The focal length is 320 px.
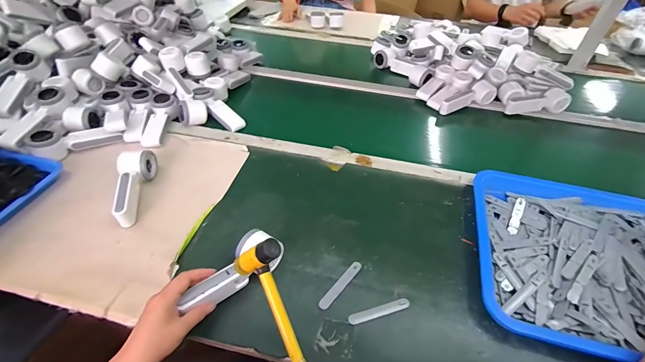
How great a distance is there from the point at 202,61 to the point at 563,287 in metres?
0.93

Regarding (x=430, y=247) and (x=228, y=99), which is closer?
(x=430, y=247)

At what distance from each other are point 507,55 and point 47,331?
1386mm

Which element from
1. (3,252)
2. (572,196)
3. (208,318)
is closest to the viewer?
(208,318)

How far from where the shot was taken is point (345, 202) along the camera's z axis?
62.9cm

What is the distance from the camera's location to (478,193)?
60.3cm

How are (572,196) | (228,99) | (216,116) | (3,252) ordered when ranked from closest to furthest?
(3,252), (572,196), (216,116), (228,99)

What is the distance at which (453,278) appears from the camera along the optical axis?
517mm

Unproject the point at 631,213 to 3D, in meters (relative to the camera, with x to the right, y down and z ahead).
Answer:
(0.571, 0.061, 0.590)

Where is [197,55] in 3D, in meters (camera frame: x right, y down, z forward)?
(-0.332, -0.335, 0.848)

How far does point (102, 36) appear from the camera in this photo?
848 mm

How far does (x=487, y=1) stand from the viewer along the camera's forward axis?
1.59 meters

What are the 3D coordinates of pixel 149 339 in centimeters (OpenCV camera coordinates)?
(-20.2, 18.6, 37.2)

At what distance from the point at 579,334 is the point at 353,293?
0.31 m

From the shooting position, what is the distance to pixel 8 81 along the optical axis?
27.80 inches

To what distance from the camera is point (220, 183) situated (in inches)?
25.21

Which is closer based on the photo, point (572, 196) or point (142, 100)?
point (572, 196)

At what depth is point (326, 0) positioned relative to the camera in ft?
5.34

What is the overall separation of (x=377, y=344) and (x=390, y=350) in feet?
0.06

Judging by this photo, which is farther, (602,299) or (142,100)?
(142,100)

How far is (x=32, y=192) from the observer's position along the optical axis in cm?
58.4

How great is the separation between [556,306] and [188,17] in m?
1.29

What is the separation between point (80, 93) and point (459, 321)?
949 mm
